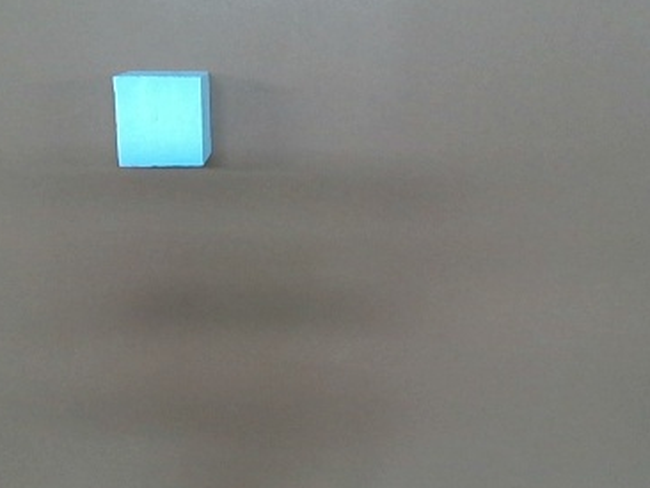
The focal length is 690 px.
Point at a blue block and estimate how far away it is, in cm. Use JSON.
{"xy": [162, 107], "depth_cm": 47.1}
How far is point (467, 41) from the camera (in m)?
0.508
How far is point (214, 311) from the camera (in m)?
0.578
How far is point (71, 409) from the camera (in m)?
0.608
